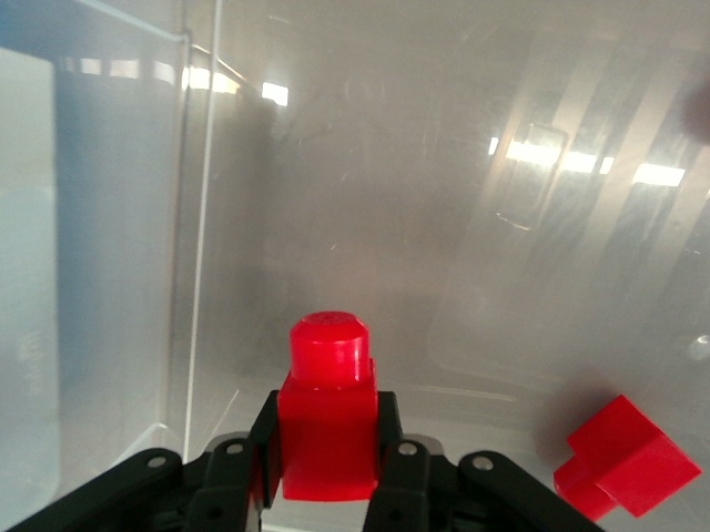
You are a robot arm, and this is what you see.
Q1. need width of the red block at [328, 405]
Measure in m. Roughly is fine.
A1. 0.03

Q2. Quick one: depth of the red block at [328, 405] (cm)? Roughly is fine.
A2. 14

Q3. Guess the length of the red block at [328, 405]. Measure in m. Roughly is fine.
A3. 0.06

